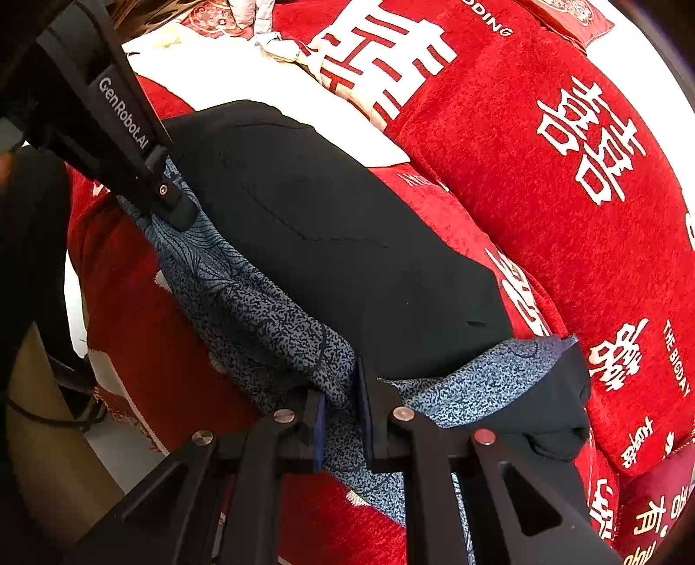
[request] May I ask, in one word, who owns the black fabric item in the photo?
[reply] Unknown
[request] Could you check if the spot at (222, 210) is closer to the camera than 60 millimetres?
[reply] No
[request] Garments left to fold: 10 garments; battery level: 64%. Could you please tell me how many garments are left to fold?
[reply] 10 garments
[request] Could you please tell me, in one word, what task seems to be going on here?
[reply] Folding
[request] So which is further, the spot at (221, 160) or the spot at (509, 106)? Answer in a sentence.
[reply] Of the pair the spot at (221, 160) and the spot at (509, 106), the one farther out is the spot at (509, 106).
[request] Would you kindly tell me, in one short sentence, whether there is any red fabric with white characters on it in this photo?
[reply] Yes, there is red fabric with white characters on it.
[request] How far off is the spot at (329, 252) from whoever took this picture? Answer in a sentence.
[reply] The camera is separated from the spot at (329, 252) by 155 millimetres.
